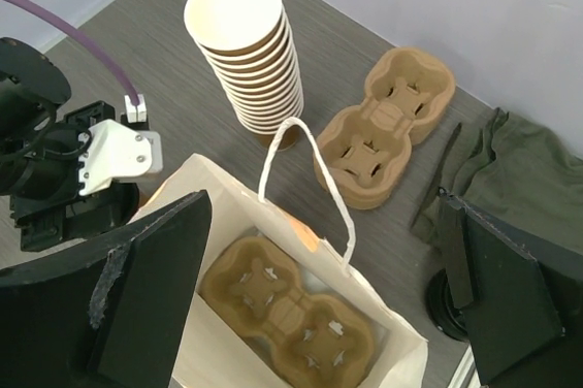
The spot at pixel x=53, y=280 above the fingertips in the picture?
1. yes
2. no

2

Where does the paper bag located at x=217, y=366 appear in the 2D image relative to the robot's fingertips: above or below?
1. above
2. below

2

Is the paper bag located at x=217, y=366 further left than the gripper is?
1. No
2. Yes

2

